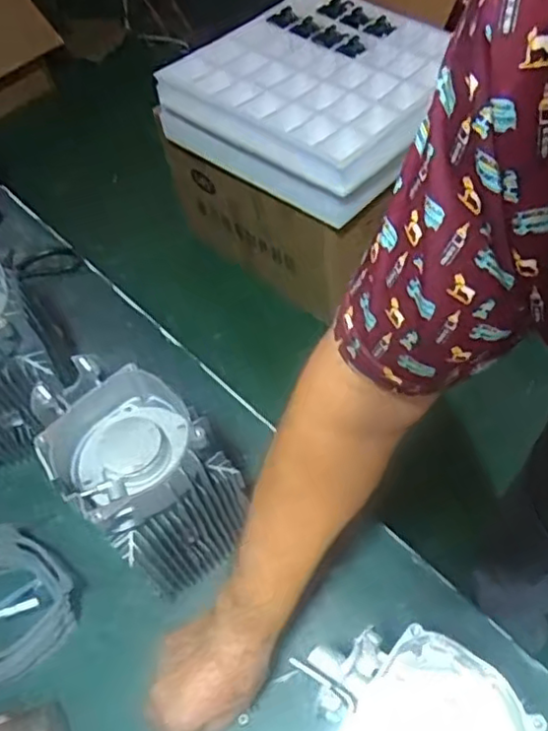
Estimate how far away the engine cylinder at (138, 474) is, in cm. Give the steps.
Opposite edges: (41, 382), (222, 563)
Actual size ≈ 24.2 cm
Apparent size = √((222 − 41)² + (563 − 382)²) = 256 px
Focal length ≈ 640 px
Distance from the camera = focal length × actual size ÷ apparent size = 640 × 24.2 ÷ 256 = 60.5 cm
